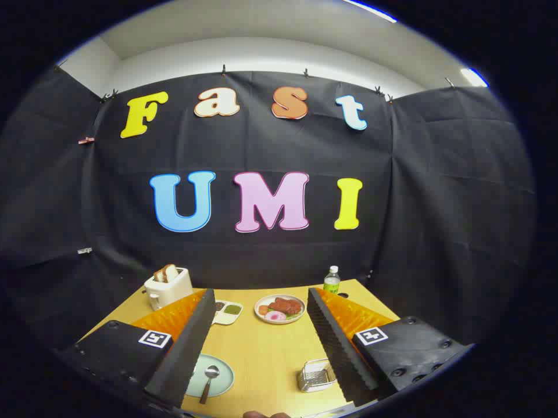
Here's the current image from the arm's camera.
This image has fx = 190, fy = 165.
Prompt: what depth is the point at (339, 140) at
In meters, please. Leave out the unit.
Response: 0.945

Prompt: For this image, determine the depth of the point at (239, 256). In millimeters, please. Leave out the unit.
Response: 911

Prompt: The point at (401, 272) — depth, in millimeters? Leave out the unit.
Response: 882

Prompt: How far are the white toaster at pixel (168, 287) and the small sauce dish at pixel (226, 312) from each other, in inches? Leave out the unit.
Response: 10.2

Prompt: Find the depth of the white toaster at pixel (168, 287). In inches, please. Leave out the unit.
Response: 22.4

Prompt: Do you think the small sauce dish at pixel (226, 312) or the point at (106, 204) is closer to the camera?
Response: small sauce dish at pixel (226, 312)

